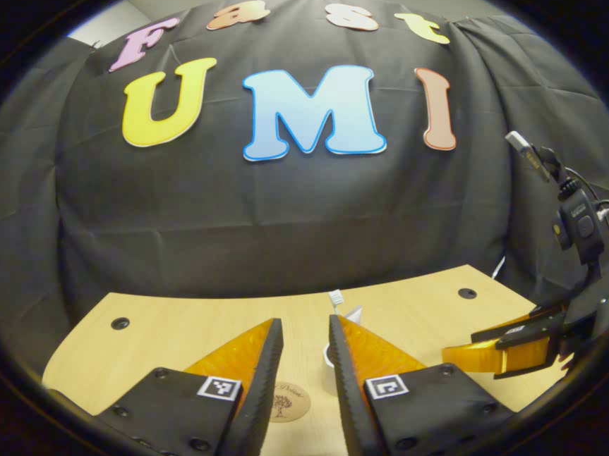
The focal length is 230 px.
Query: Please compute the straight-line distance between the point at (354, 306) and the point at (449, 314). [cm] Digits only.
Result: 24.0
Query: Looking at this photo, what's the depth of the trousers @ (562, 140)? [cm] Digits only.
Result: Not visible.
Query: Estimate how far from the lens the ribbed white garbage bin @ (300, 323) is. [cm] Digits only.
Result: Not in this picture.
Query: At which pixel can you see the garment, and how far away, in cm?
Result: Not visible.
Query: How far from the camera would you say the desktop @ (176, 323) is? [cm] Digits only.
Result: 43.6
